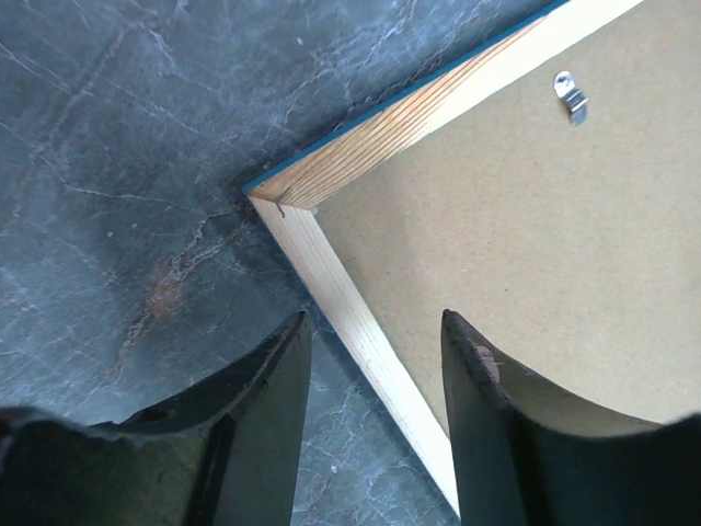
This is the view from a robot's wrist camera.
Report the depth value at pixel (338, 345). Approximately 193 mm.
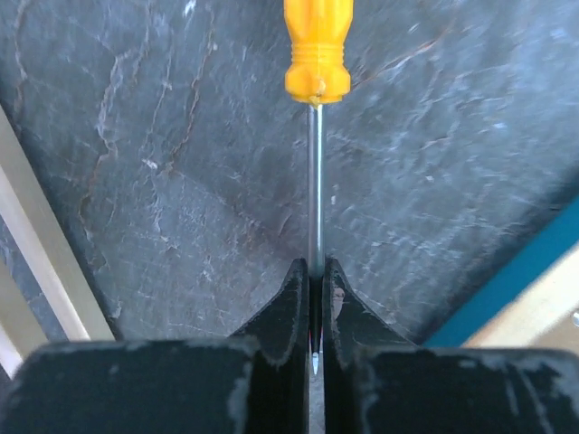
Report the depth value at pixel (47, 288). Approximately 178 mm.
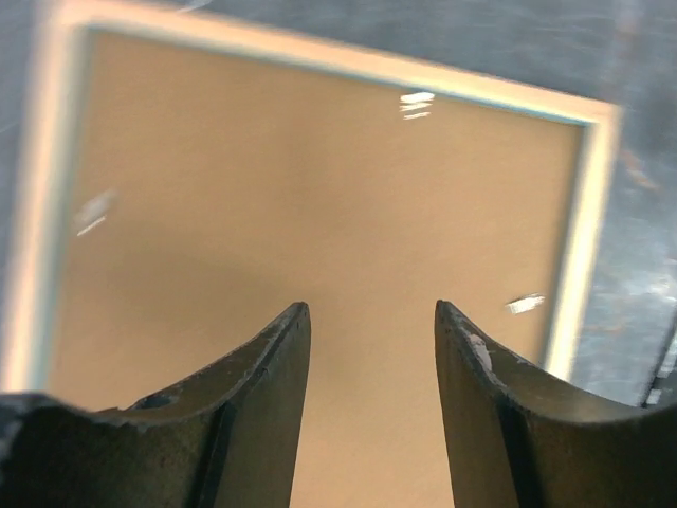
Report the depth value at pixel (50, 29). Approximately 269 mm.
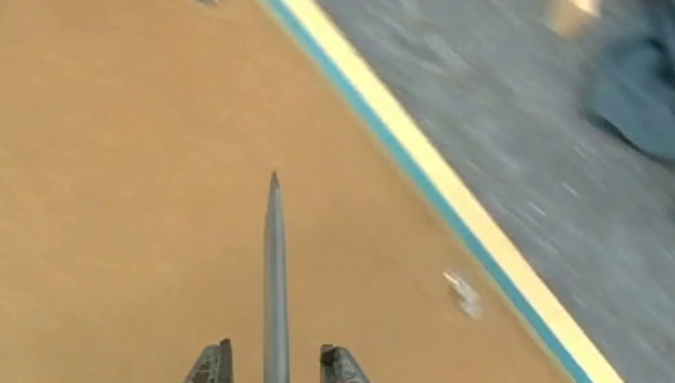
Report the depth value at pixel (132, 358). Approximately 291 mm.
